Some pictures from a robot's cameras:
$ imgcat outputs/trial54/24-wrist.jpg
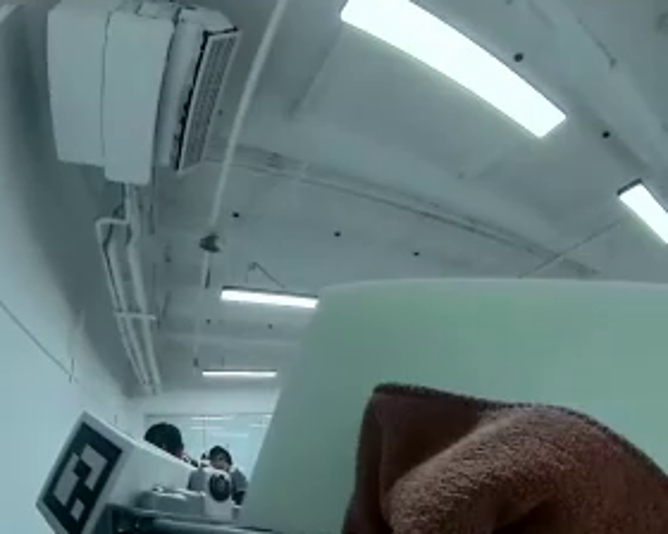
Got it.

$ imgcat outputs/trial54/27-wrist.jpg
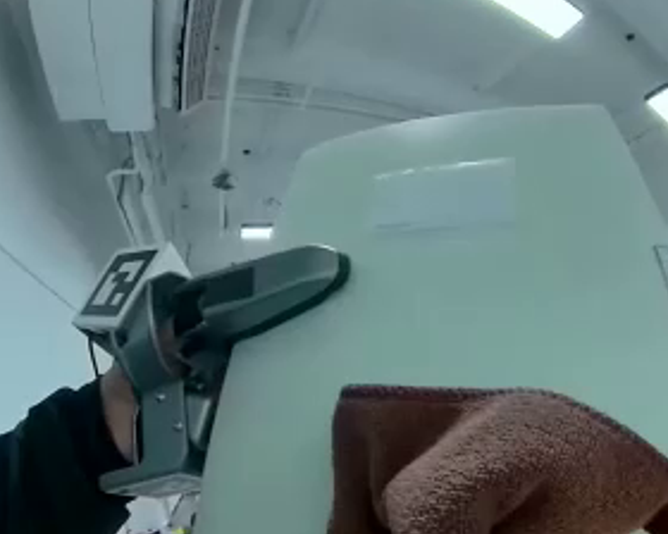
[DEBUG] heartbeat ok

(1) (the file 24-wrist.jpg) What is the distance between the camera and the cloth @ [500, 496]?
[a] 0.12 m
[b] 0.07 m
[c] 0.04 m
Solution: b
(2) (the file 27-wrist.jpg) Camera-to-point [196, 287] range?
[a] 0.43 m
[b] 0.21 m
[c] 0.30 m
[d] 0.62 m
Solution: b
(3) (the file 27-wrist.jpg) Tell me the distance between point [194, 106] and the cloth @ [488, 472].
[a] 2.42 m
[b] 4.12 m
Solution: a
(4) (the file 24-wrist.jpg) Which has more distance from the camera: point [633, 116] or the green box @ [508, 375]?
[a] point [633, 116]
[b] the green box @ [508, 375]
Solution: a
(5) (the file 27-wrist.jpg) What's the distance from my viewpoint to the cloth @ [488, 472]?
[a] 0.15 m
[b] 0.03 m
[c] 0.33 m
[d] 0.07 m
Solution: d
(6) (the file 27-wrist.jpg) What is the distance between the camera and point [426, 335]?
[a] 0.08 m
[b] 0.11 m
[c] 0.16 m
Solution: c
